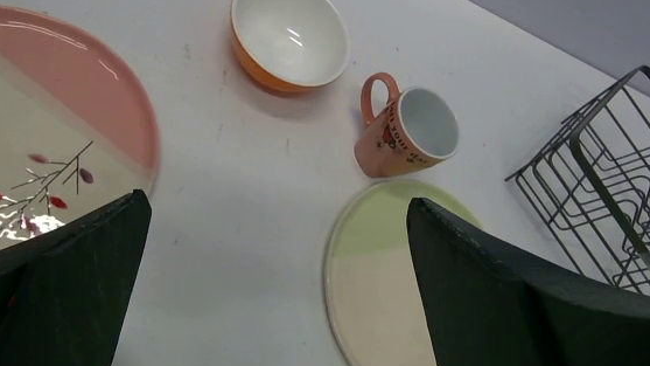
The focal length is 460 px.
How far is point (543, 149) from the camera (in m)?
0.561
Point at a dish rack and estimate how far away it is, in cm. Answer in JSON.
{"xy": [595, 183], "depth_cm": 42.8}
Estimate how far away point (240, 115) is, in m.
0.413
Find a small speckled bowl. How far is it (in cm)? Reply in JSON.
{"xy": [289, 36], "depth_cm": 45.0}
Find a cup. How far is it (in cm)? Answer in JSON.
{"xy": [398, 147], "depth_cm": 38.7}
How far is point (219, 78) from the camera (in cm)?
41.7
